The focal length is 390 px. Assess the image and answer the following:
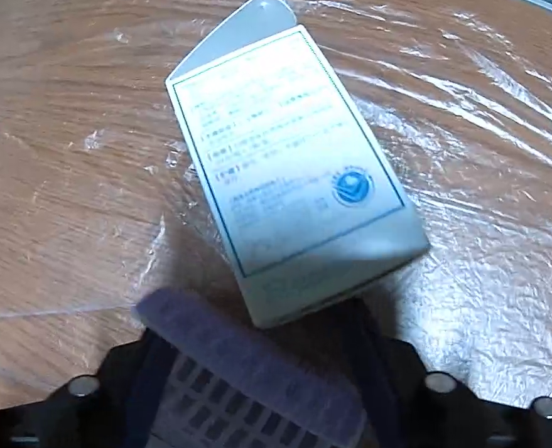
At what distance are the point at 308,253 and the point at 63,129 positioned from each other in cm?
15.3

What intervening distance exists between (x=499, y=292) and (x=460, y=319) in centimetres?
2.0

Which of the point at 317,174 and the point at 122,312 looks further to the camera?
the point at 122,312

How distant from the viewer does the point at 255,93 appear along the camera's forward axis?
113 millimetres

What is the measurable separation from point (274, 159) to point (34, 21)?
9.34 inches

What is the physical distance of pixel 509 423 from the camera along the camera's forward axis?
0.072 metres

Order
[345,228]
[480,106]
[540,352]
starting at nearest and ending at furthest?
[345,228], [540,352], [480,106]

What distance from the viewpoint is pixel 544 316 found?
0.124 metres

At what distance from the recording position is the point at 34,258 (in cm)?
16.2

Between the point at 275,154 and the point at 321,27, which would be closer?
the point at 275,154

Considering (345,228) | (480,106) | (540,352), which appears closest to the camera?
(345,228)

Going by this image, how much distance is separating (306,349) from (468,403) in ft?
0.233

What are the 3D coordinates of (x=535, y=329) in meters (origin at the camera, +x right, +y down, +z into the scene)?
(0.103, 0.042, 0.124)

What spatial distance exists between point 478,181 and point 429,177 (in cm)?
2.2

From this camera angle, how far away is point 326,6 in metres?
0.172

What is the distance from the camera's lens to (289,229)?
102 millimetres

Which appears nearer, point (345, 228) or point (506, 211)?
point (345, 228)

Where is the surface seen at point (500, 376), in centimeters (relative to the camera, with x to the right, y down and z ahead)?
(8.6, 5.8, 12.2)

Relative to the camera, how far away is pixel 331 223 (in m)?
0.101

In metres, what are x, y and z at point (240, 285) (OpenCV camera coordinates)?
(-0.009, 0.016, 0.101)

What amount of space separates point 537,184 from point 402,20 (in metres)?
0.099

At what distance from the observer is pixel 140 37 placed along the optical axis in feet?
0.607

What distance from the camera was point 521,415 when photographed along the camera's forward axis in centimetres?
7.2
